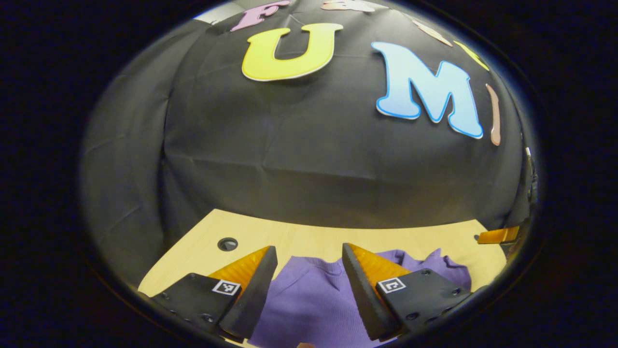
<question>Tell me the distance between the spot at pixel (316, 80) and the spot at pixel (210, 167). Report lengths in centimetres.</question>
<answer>48.6</answer>
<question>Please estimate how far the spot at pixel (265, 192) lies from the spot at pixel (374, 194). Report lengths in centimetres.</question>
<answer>33.6</answer>
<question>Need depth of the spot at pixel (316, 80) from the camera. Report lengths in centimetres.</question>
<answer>35.2</answer>
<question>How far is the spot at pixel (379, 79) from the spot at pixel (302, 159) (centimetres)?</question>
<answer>34.8</answer>
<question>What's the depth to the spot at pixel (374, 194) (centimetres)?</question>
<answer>41.4</answer>
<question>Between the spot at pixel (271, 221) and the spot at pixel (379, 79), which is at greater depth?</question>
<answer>spot at pixel (271, 221)</answer>
